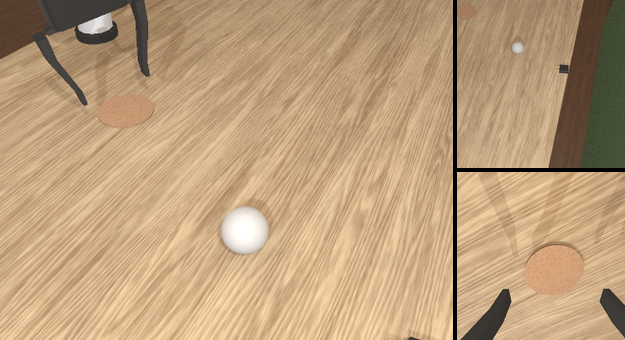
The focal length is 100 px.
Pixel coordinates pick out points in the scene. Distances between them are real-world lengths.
How much distance lies between the spot at 506,230 and the spot at 604,295, point to point?
~137 millimetres.
What's the extra depth of the spot at 457,252 beyond the spot at 546,176?
~28 millimetres.
Find the depth of the coaster at 553,269.
~150 millimetres.
distance from camera to the spot at 604,295?
~103 millimetres.
which is deeper the spot at 506,230 or the spot at 615,276
The spot at 615,276.
Does the gap between the lens and the spot at 522,296 exceed 420 millimetres?
No.
The spot at 550,235 is how far from the camera?
~131 millimetres.
